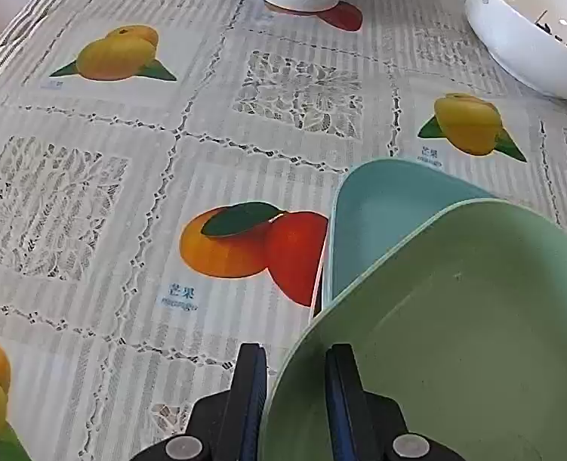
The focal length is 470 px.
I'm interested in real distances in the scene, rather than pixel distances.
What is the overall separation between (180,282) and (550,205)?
0.240m

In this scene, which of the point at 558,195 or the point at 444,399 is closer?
the point at 444,399

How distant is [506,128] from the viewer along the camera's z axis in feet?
0.987

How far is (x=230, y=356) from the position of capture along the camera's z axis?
0.198 meters

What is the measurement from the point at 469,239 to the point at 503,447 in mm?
73

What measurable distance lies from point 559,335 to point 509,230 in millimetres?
47

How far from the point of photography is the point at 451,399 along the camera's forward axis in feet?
0.444

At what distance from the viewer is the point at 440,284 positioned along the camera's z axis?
14.5cm

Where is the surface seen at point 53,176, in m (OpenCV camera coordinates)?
(-0.126, -0.030, 0.232)

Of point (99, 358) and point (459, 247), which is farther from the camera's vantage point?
point (99, 358)

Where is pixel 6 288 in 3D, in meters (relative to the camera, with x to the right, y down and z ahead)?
(-0.134, 0.027, 0.195)

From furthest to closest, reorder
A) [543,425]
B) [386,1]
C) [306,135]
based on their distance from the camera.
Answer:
[386,1] → [306,135] → [543,425]

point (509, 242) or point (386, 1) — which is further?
point (386, 1)

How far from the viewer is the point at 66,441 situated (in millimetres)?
165

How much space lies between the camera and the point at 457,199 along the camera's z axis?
224mm

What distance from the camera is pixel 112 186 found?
0.768 feet

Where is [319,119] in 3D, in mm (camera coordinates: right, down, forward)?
(22, -68, 280)

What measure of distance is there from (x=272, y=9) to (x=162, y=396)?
0.300 meters

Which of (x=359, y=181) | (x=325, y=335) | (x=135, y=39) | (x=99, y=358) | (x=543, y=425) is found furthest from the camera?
(x=135, y=39)

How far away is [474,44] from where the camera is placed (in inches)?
14.66

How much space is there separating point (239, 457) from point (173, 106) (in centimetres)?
23.2

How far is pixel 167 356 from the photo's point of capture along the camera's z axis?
0.193m

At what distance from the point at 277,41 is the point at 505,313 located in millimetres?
252
